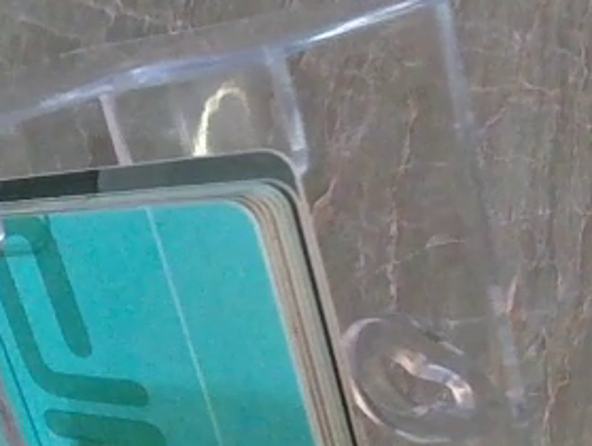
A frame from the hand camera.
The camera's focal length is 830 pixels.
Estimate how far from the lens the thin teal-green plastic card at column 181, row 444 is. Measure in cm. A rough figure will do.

9

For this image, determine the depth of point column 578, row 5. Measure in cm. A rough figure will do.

26

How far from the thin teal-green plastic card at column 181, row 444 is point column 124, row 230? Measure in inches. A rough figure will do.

1

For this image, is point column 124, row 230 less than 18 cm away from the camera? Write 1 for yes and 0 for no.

1

